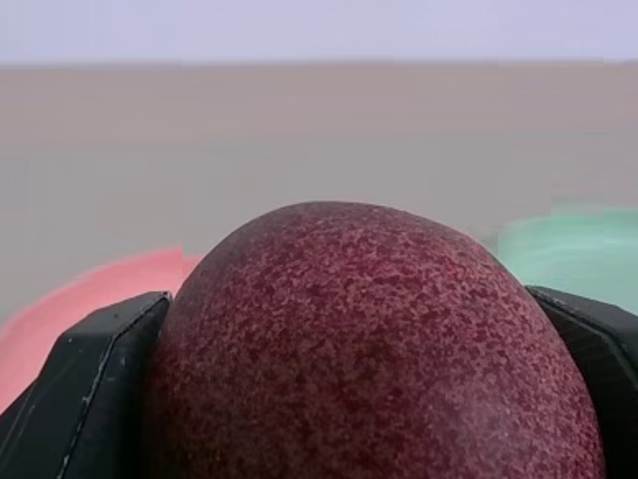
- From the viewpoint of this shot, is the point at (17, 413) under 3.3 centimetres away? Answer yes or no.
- No.
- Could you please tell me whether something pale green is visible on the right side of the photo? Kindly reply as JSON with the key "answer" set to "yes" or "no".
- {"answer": "yes"}
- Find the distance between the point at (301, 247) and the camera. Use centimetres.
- About 7.6 centimetres.
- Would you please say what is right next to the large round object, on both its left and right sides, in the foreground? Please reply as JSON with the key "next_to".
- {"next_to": "black gripper fingers"}
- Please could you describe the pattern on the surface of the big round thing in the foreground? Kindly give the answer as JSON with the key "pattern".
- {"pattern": "speckled, with many small lighter flecks"}
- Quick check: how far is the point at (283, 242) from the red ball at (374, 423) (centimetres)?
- About 2.5 centimetres.
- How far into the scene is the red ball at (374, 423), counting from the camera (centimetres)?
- About 6.3 centimetres.
